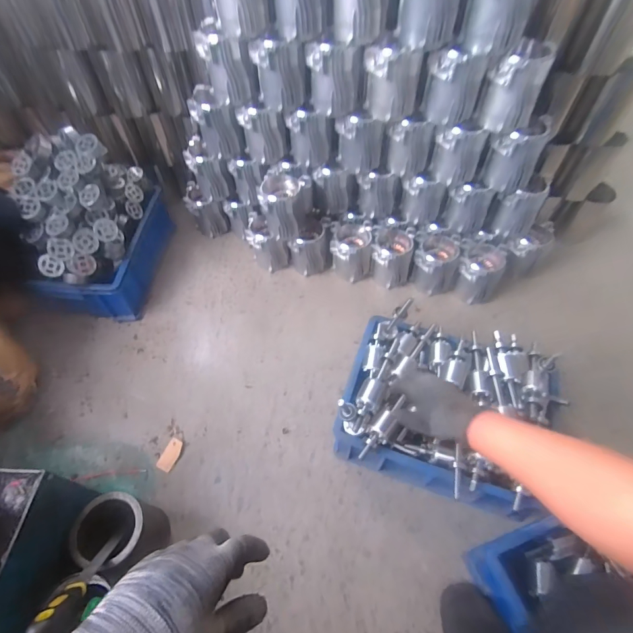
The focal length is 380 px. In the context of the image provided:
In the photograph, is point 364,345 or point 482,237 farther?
point 482,237

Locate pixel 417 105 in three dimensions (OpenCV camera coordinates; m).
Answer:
(0.220, -0.459, 0.823)

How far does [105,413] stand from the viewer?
886 millimetres

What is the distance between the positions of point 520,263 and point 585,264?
0.462m

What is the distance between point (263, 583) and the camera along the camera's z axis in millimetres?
692

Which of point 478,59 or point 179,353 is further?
point 179,353

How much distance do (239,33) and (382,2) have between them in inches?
10.89

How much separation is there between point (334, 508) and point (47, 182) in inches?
37.57

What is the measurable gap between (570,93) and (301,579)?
1175 millimetres

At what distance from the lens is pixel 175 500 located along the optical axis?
2.539 feet

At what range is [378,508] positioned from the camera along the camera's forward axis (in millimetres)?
757

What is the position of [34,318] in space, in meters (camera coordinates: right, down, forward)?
(-0.717, 0.004, 0.965)

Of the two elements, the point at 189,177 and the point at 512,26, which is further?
the point at 189,177

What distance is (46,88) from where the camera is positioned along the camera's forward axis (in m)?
1.031

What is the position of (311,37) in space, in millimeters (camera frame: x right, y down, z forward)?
(-10, -538, 730)

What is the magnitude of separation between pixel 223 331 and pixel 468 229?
70.5 cm

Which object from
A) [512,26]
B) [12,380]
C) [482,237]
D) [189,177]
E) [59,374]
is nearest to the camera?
[512,26]

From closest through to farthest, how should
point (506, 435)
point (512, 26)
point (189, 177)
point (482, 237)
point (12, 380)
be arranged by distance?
1. point (506, 435)
2. point (512, 26)
3. point (12, 380)
4. point (482, 237)
5. point (189, 177)

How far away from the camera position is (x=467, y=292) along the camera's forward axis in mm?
1046

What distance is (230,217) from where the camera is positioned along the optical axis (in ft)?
3.826

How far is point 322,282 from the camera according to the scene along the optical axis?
1.106 meters

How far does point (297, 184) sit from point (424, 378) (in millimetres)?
596

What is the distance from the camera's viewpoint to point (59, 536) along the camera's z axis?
589 mm
